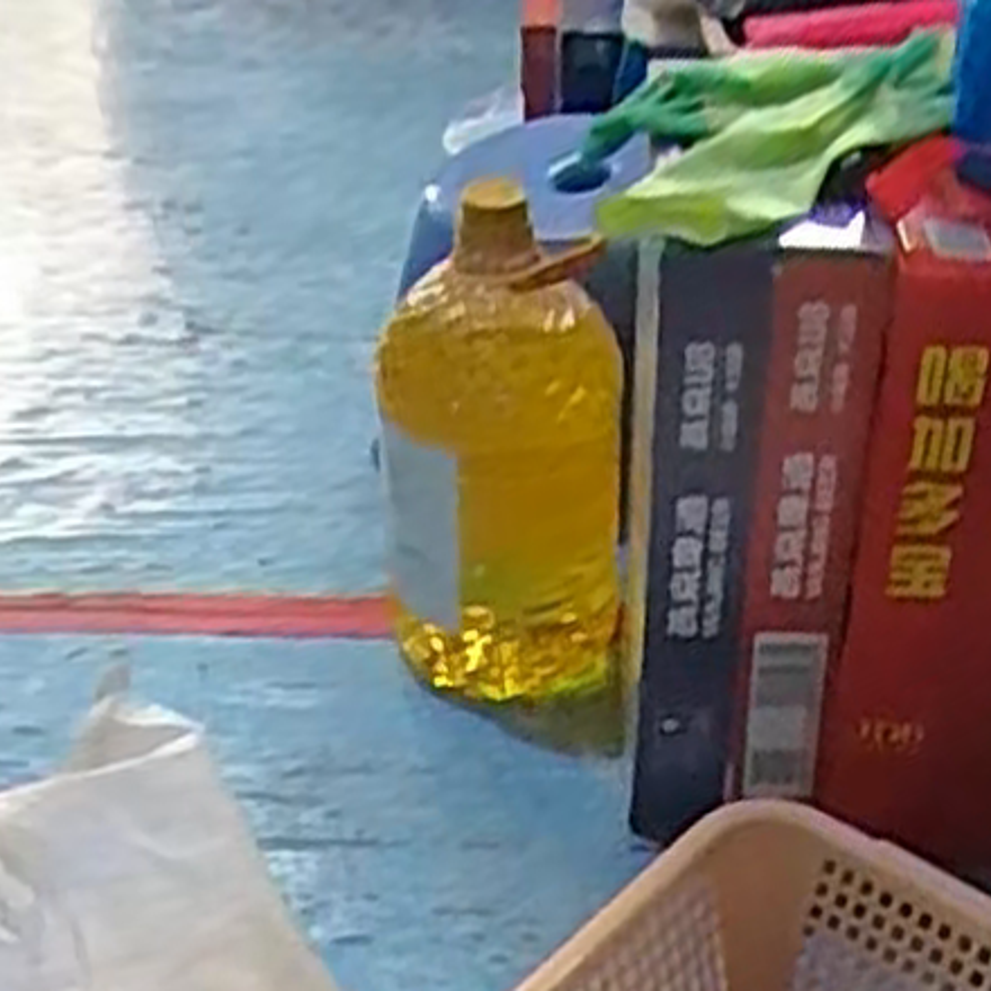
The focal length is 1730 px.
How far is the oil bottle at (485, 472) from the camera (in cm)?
114.0
